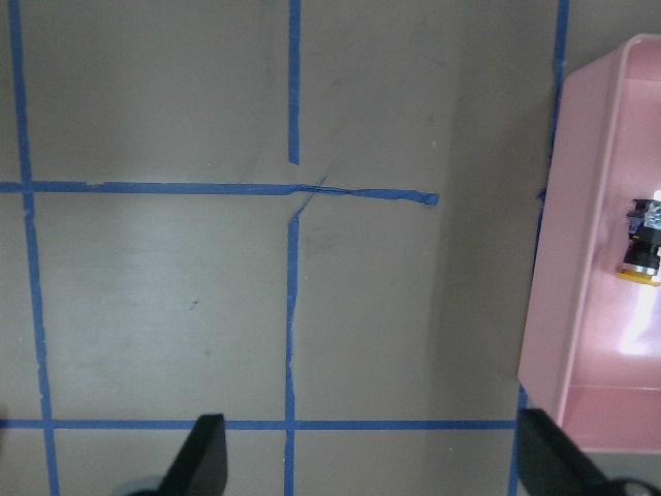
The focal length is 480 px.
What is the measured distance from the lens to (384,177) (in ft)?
1.449

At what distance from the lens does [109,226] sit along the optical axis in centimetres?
44.4

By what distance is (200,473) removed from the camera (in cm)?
11.9

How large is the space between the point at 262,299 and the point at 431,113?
0.763 ft

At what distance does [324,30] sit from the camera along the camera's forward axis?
41.7 cm

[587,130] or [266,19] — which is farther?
[266,19]

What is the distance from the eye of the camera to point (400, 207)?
44.7 centimetres

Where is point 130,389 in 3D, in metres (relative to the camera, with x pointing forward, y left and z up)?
(0.473, 0.199, -0.138)

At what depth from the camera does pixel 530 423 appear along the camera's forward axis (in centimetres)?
13.5

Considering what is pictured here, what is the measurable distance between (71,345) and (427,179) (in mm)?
375

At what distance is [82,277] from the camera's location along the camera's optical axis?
0.452 metres

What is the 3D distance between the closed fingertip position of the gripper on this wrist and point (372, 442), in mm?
358

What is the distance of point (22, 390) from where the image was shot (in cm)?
47.1

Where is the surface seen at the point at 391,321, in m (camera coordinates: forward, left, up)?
(0.467, -0.059, -0.070)

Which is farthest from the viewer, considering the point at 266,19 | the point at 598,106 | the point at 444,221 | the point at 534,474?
the point at 444,221

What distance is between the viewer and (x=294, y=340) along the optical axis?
468 millimetres

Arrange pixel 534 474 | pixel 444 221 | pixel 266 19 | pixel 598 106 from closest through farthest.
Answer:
pixel 534 474 < pixel 598 106 < pixel 266 19 < pixel 444 221

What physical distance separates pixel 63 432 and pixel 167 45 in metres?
0.388

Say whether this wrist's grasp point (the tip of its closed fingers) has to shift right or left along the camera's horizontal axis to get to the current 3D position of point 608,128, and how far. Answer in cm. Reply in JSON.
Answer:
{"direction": "right", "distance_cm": 18.7}

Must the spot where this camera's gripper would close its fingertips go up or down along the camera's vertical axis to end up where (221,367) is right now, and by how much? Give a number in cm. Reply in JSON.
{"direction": "down", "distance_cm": 5.8}

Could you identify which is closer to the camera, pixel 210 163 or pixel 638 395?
pixel 210 163

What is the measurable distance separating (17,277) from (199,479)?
0.426m

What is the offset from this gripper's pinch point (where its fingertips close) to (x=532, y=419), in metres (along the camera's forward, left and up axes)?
(-0.024, -0.045, 0.010)

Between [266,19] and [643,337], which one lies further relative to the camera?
[643,337]

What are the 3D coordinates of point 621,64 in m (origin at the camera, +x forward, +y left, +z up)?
(0.333, -0.202, 0.129)

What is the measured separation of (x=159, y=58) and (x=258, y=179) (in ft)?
0.440

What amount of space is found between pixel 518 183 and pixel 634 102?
4.91 inches
